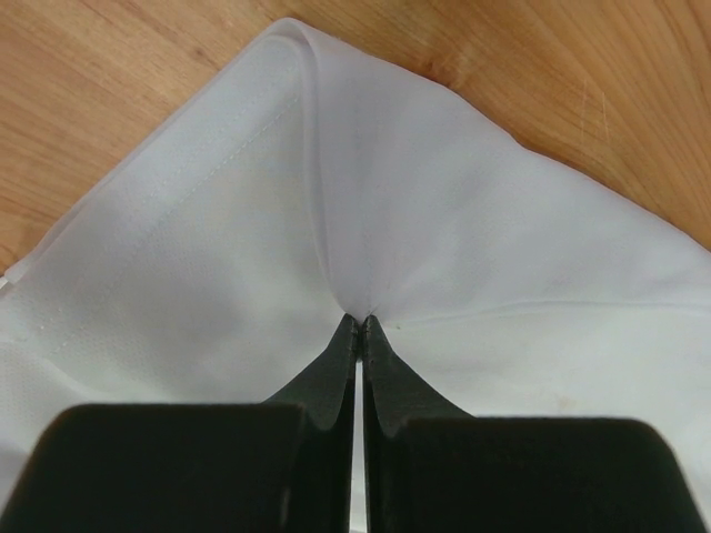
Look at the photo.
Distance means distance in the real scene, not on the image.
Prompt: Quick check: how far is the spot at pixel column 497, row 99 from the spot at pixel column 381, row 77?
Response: 3.9 cm

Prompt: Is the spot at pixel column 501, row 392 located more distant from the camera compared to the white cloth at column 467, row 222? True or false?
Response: True

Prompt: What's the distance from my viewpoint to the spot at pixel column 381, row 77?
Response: 13.2 cm

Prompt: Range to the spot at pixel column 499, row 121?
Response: 14.3 cm

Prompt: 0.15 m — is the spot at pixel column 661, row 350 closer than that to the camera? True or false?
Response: False

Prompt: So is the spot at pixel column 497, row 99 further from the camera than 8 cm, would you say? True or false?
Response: True

